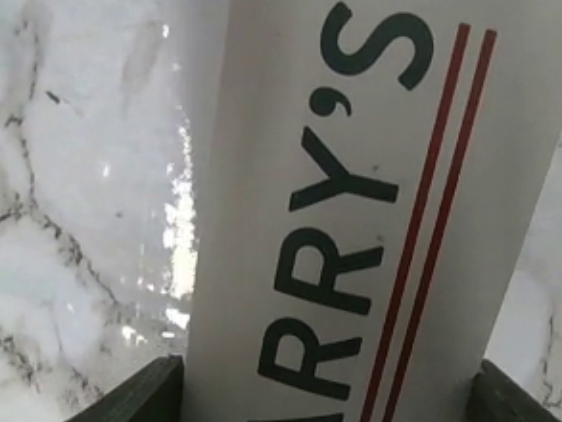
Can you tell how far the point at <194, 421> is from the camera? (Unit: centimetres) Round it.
I'd estimate 13 cm.
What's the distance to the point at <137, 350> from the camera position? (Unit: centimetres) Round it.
Approximately 19 cm.
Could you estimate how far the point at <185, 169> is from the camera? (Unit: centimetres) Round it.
Its depth is about 17 cm.
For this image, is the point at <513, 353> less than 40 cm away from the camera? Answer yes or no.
Yes
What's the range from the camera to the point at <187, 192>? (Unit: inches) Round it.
The point at <187, 192> sits about 7 in away.
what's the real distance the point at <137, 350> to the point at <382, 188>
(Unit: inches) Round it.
About 4 in apart.
